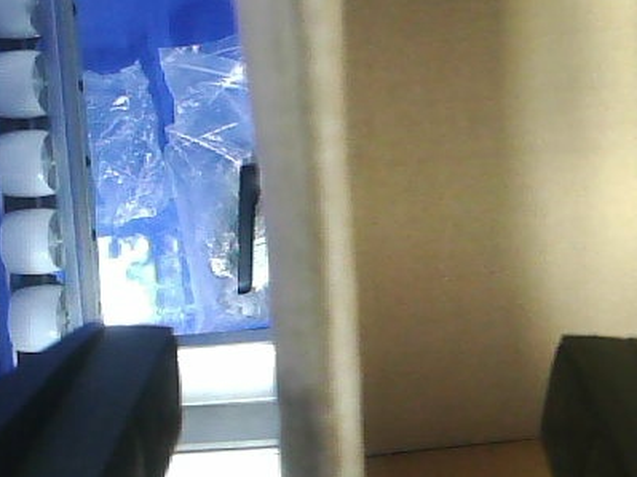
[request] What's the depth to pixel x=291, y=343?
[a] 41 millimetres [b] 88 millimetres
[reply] b
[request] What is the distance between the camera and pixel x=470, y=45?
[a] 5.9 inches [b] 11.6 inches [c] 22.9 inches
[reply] b
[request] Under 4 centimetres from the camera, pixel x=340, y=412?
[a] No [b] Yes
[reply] a
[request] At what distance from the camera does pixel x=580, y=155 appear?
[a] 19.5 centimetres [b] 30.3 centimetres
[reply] b
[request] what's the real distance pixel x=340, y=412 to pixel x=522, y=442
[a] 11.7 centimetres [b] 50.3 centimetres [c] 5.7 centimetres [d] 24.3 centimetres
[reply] d
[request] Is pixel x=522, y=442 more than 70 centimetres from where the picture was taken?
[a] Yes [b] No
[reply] b
